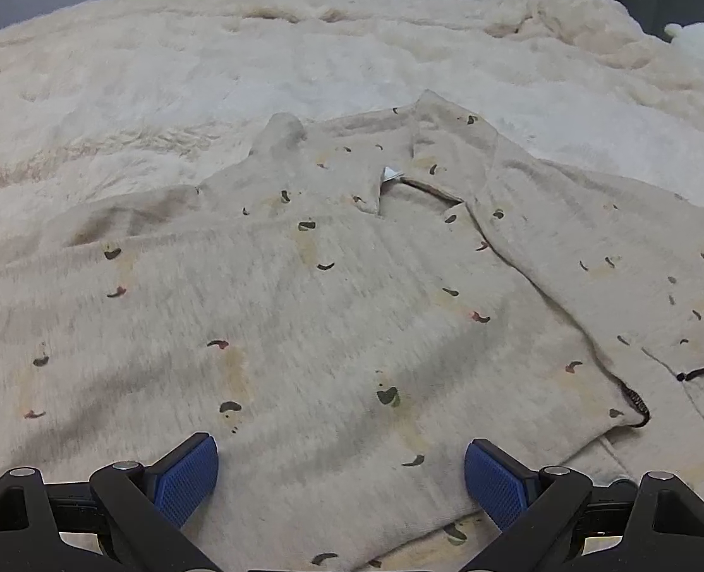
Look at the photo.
The beige garment at (294, 327) — depth, in inches? A rough figure will do.
8 inches
How far is the point at (589, 362) beyond the point at (162, 536) as seen from the camera, in inches? A rough figure will do.
5 inches
What's the camera's distance to the cream fluffy blanket at (104, 93), in inches? A rough figure will do.
17 inches
How much distance lies between the beige garment at (294, 327) and the point at (589, 362), point to point, in inches? A rough figure will do.
5 inches
Say whether the point at (130, 378) is located less than 5 inches from the camera that shot this. Yes or no?
No
How far apart, point to point, are the point at (197, 493) and the cream fluffy blanket at (104, 93), in inches? A rough figure will do.
18 inches
Depth order question: does the point at (44, 150) come after the point at (42, 483) going away from the camera? Yes or no?
Yes
